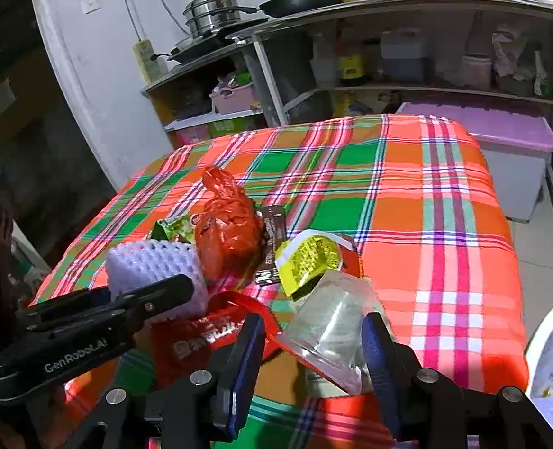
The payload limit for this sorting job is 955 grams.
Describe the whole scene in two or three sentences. A black gripper reaches over a table covered with a bright plaid cloth, where a small pile of packaging and plastic items lies. The pile includes an orange-red bag, a white net-like piece, and several packets. Shelves with pots and containers stand in the background.
Let me know the depth of the spot at (x=466, y=363). Answer in a sentence. The z-distance from the camera to the spot at (x=466, y=363) is 11.3 centimeters.
distance camera the flat red packet at (x=208, y=337)
Answer in a sentence. The z-distance from the camera to the flat red packet at (x=208, y=337) is 18.3 centimeters.
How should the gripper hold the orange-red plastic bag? Gently, by its gathered top
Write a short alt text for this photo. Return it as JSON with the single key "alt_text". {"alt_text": "A black robotic gripper over assorted packaging on a plaid tablecloth"}
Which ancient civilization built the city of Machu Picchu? The Inca civilization built Machu Picchu.
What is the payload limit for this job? 955 grams
